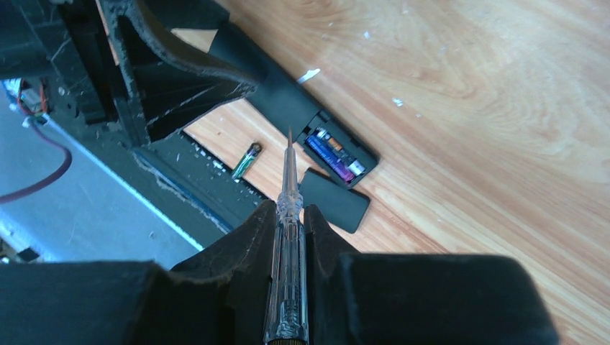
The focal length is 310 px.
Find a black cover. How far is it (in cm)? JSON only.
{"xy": [342, 204], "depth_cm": 24.5}
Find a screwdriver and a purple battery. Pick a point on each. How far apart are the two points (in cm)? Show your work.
Screwdriver: at (286, 323), depth ≈ 8.3 cm
Purple battery: at (323, 150), depth ≈ 22.6 cm
Offset across the image ≈ 5.9 cm
Depth offset = 22.6 - 8.3 = 14.3 cm
Straight-line distance = √(offset across the image² + depth offset²) = √(5.9² + 14.3²) = 15.5 cm
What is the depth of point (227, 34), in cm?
22.4
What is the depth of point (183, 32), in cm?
24.9
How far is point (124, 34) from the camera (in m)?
0.115
